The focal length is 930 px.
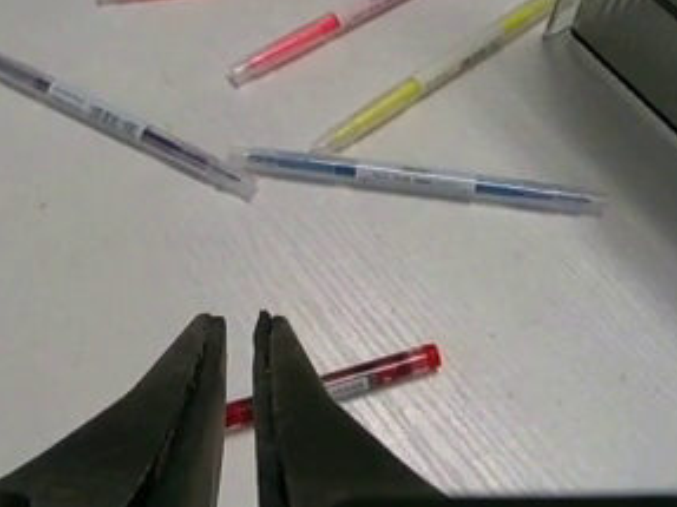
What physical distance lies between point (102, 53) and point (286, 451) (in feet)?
1.153

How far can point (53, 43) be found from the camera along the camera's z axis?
40.9 cm

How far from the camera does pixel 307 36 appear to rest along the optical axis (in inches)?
15.97

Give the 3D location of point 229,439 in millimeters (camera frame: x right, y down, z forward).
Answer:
(-40, 68, 335)

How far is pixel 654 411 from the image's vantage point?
1.128 ft

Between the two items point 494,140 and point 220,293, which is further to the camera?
point 494,140

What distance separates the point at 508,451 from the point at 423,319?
0.189 feet

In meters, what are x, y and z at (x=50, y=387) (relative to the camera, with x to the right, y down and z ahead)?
(-0.108, 0.050, 0.340)

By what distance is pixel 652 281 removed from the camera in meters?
0.367

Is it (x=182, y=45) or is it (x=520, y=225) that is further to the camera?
(x=182, y=45)

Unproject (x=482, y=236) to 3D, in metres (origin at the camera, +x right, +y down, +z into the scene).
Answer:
(0.057, -0.007, 0.373)

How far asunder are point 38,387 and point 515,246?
19.2 centimetres

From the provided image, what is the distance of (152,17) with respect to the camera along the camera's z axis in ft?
1.368

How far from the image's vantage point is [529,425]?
34.0 cm

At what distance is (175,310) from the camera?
0.355m

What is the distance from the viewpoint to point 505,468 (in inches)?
13.09

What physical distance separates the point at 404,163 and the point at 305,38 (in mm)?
73

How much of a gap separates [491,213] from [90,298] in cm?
16.3

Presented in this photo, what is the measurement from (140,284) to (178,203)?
0.124ft

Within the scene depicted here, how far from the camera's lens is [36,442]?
0.091 meters

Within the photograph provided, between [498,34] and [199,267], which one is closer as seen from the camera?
[199,267]
